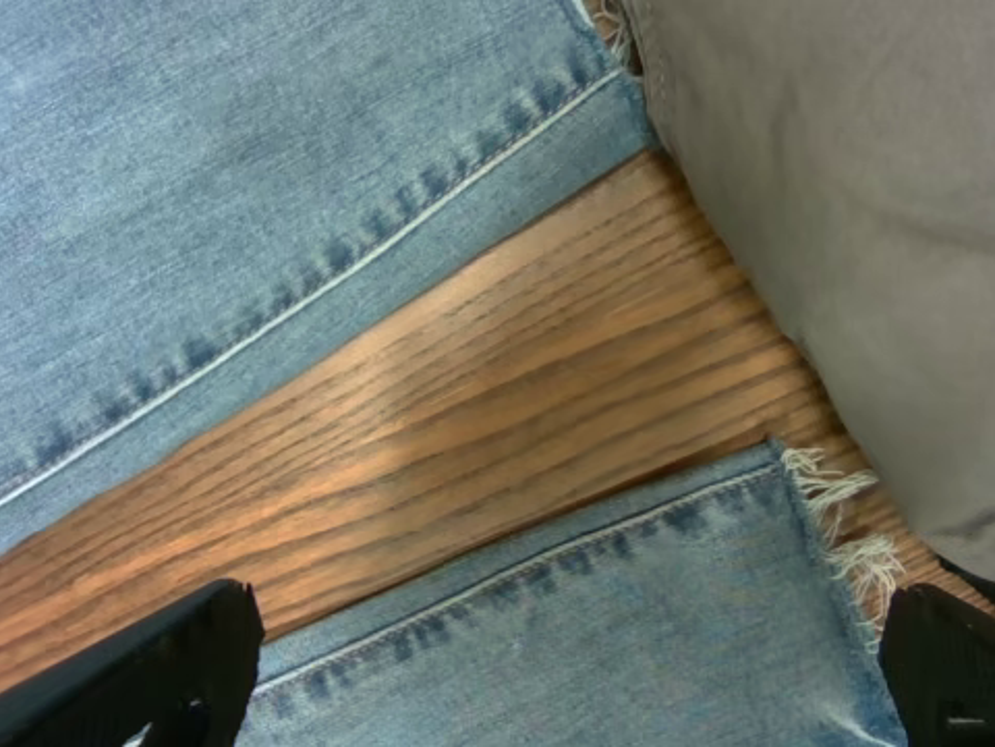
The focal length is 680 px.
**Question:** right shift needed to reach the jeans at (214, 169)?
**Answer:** no

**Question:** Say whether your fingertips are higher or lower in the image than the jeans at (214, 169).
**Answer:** In the image, the fingertips appear lower than the jeans at (214, 169).

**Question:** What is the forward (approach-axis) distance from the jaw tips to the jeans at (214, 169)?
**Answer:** Roughly 0.112 meters ahead of the tips.

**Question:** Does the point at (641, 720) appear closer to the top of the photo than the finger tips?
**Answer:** No.

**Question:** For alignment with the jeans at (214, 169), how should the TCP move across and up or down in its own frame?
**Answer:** Shift 0.096 meters to the left and 0.046 meters up.

